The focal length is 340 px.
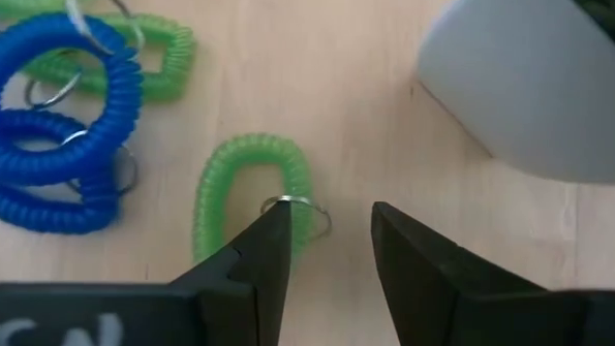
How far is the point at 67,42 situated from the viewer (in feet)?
0.326

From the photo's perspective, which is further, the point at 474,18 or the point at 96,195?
the point at 96,195

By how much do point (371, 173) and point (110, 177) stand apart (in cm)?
9.0

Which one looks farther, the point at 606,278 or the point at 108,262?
the point at 606,278

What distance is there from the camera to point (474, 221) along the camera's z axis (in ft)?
0.423

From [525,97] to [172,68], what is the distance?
11.0 centimetres

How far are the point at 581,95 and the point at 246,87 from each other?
0.316 ft

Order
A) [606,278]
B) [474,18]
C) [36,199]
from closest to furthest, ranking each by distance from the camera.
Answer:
[474,18] < [36,199] < [606,278]

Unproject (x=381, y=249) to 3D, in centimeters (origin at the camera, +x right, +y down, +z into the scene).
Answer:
(2.1, 2.1, 9.5)

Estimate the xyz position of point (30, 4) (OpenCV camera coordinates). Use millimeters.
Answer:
(-95, -58, 111)

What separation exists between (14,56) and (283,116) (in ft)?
0.277

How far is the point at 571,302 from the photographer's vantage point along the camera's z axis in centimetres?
3.8

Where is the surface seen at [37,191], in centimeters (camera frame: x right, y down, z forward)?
(-8.9, 0.6, 10.8)

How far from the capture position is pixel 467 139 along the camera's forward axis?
0.131 meters

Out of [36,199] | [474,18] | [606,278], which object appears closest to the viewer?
[474,18]

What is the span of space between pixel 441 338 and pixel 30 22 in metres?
0.137

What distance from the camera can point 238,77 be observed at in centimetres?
12.2

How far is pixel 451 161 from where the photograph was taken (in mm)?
130

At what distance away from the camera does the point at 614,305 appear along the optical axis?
0.035m

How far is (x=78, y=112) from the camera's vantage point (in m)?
0.114

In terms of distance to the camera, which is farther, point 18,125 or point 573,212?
point 573,212

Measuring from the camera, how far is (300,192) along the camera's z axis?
4.76 inches
